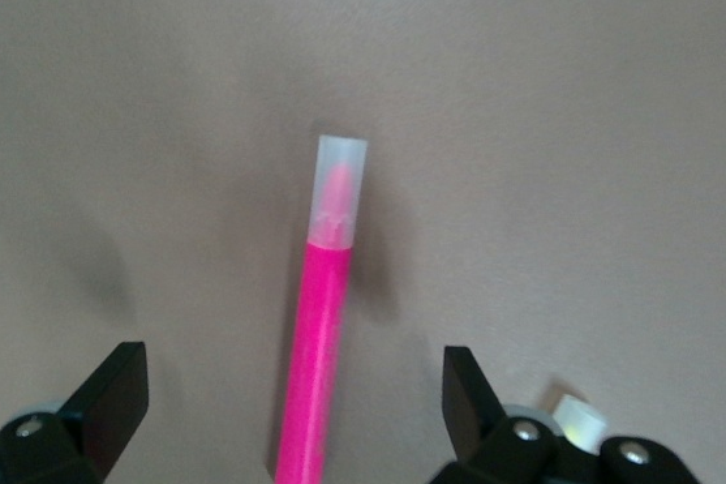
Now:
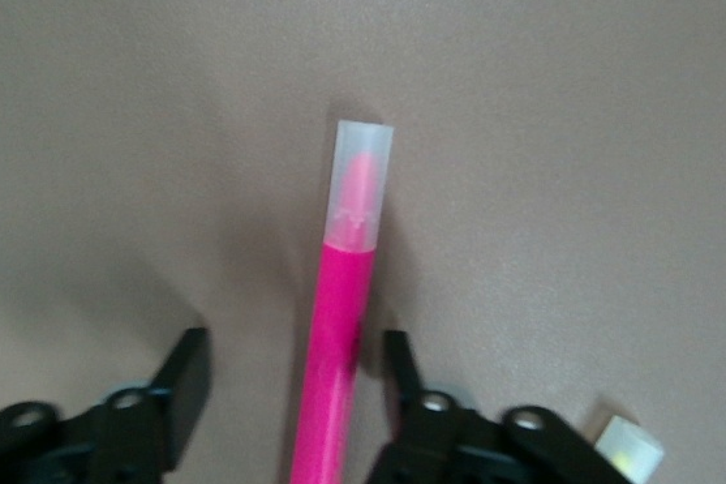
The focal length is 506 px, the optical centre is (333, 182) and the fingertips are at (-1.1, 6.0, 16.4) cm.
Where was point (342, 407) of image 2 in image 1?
[323, 387]
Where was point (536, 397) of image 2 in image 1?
[496, 377]
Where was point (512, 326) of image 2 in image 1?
[475, 315]
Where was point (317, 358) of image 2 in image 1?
[302, 341]
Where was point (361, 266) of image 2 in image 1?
[340, 262]
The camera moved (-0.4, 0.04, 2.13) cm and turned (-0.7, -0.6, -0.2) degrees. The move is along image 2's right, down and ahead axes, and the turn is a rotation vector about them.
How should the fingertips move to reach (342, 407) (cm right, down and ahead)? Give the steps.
In image 1: (323, 387)
Lens distortion: small
With the camera's turn undone = (323, 387) rotated by (0.7, 0.6, 0.2) degrees = (328, 380)
Disparity in y = 380 - 407 = -27 px
Pixels from centre = 380 - 182 = 198 px
Depth = (focal length * move down - pixels from centre * move ahead) / disparity = (506 * 0.04 - 198 * 2.13) / (-27) = (20.24 - 421.74) / (-27) = -401.5 / (-27) = 14.9 cm
Right of the camera = (x - centre x) * depth / focal length = (342 - 333) * 14.9 / 506 = 0.3 cm
Down from the camera = (y - centre y) * depth / focal length = (407 - 182) * 14.9 / 506 = 6.6 cm
Offset = (right, down, depth) - fingertips = (0.3, 6.6, 14.9) - (-1.1, 6.0, 16.4) = (1.4, 0.6, -1.5) cm
If I closed now, would that point be between the fingertips? yes
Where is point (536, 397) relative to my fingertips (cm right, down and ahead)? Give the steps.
In image 1: (496, 377)
Lens distortion: small
With the camera's turn undone = (496, 377) rotated by (0.7, 0.6, 0.2) degrees = (500, 371)
Disparity in x = 500 - 536 = -36 px
Pixels from centre = 500 - 333 = 167 px
Depth = (focal length * move right - pixels from centre * move ahead) / disparity = (506 * (-0.4) - 167 * 2.13) / (-36) = (-202.4 - 355.71) / (-36) = -558.11 / (-36) = 15.5 cm
Right of the camera = (x - centre x) * depth / focal length = (536 - 333) * 15.5 / 506 = 6.2 cm
Down from the camera = (y - centre y) * depth / focal length = (397 - 182) * 15.5 / 506 = 6.6 cm
Offset = (right, down, depth) - fingertips = (6.2, 6.6, 15.5) - (-1.1, 6.0, 16.4) = (7.3, 0.6, -0.9) cm
If I closed now, would that point be between the fingertips? no
